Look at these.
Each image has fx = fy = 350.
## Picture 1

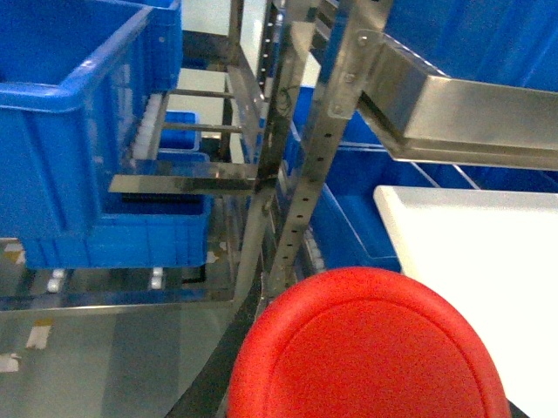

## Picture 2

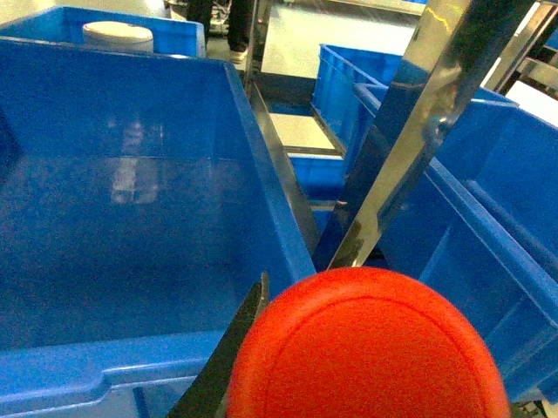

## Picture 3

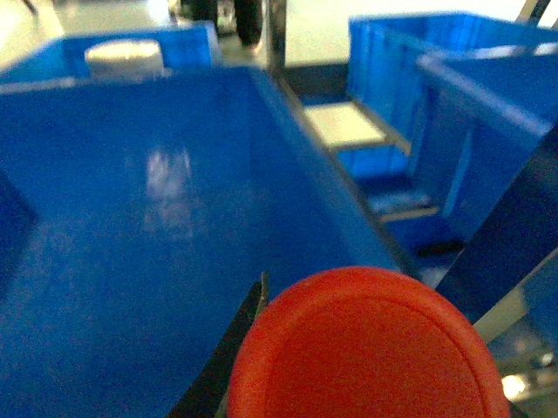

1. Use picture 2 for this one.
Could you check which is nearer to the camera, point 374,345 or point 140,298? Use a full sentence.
Of point 140,298 and point 374,345, the one nearer the lens is point 374,345.
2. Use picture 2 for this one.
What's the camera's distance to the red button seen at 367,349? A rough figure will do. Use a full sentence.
The picture puts the red button seen at 367,349 at a depth of 7 centimeters.
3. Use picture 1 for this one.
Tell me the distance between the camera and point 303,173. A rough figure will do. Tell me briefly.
Measured from the camera, point 303,173 is 63 centimeters away.
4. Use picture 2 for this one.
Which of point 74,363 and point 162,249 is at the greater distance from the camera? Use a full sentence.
Given point 74,363 and point 162,249, the farther one from the lens is point 162,249.
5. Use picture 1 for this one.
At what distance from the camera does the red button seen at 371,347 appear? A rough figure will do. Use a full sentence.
The z-distance from the camera to the red button seen at 371,347 is 7 centimeters.
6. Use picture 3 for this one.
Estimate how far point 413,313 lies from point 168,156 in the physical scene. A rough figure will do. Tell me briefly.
The 3D distance between point 168,156 and point 413,313 comes to 44 centimeters.
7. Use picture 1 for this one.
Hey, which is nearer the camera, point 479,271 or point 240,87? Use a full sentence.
Out of point 479,271 and point 240,87, closest to the camera is point 479,271.
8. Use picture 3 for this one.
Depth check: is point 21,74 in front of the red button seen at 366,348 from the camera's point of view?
nope
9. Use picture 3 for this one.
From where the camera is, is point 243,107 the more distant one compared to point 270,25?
nope
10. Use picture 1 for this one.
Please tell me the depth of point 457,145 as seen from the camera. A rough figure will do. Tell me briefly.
Measured from the camera, point 457,145 is 45 centimeters away.
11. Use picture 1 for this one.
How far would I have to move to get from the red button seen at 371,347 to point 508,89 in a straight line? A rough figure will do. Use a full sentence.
The segment joining the red button seen at 371,347 and point 508,89 has a length of 41 centimeters.
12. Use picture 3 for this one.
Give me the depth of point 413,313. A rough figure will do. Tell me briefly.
Point 413,313 sits 7 centimeters from the camera.
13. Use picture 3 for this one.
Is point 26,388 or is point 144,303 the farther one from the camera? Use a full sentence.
Between point 144,303 and point 26,388, the one that lies farther from the camera is point 144,303.
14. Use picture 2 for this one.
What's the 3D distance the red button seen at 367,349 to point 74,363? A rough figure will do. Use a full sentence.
A straight line from the red button seen at 367,349 to point 74,363 would be 14 centimeters long.
